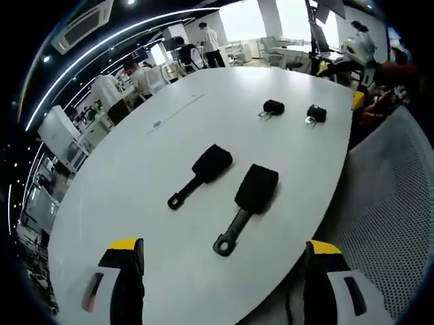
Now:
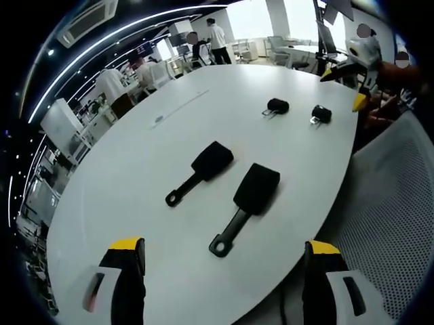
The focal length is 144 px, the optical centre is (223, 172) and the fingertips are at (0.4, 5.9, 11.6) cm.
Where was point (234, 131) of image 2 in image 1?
[231, 133]
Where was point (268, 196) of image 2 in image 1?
[268, 195]
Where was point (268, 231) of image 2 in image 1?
[269, 229]
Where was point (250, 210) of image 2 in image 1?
[251, 210]
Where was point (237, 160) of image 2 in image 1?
[236, 162]
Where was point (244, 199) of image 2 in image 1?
[245, 199]
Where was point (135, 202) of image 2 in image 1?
[137, 206]
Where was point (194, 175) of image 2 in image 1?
[195, 178]
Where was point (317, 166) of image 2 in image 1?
[313, 165]
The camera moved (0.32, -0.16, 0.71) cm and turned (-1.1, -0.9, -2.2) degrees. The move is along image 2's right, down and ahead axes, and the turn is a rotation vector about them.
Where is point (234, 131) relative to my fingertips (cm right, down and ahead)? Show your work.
In image 1: (231, 133)
Lens distortion: small
Without the rotation = (231, 133) rotated by (1.1, 0.9, 2.2) degrees = (235, 130)
Parallax in x = 235 - 234 = 1 px, too small to triangulate
Depth: about 33.3 cm
Right of the camera: about 2.5 cm
Down from the camera: about -9.8 cm
From the fingertips = (right, down, depth) - fingertips = (2.5, -9.8, 33.3) - (0.4, 5.9, 11.6) = (2.1, -15.7, 21.7) cm
If I closed now, would that point be between the fingertips? no
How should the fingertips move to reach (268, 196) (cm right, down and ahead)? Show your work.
In image 1: (268, 195)
Lens distortion: small
Without the rotation = (268, 195) rotated by (1.1, 0.9, 2.2) degrees = (269, 194)
Parallax in y = 194 - 196 = -2 px, too small to triangulate
Depth: about 20.6 cm
Right of the camera: about 6.6 cm
Down from the camera: about 3.7 cm
From the fingertips = (right, down, depth) - fingertips = (6.6, 3.7, 20.6) - (0.4, 5.9, 11.6) = (6.2, -2.2, 9.0) cm
If I closed now, would that point be between the fingertips? no
